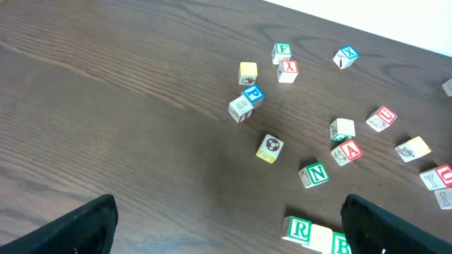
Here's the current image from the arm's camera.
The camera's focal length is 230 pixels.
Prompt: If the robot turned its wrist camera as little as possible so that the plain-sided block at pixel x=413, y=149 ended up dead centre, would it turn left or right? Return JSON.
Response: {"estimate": "right"}

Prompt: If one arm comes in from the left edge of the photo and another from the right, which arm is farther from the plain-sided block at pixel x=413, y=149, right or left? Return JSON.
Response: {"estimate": "left"}

